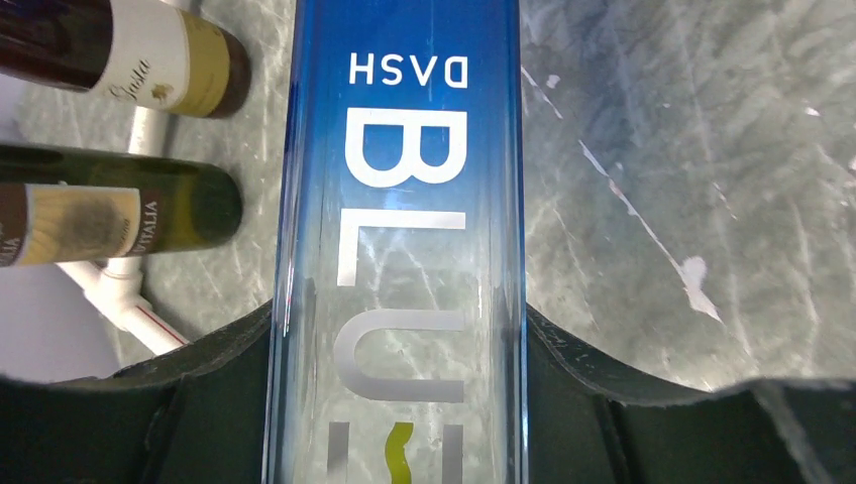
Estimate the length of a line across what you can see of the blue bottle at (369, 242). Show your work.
Real size ≈ 5.8 cm
Endpoints: (280, 242), (522, 242)
Apparent size = 522 - 280 = 242 px
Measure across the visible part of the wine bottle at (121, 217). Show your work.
Real size ≈ 6.9 cm
Endpoints: (121, 154), (121, 256)
Apparent size = 256 - 154 = 102 px
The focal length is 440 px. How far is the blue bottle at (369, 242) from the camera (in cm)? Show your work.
Depth = focal length × real size / apparent size = 440 × 5.8 / 242 = 10.5 cm
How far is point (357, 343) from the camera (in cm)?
9.8
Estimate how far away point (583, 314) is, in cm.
24.5
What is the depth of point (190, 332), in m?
0.41
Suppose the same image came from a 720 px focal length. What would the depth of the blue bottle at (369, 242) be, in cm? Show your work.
Depth = focal length × real size / apparent size = 720 × 5.8 / 242 = 17.3 cm
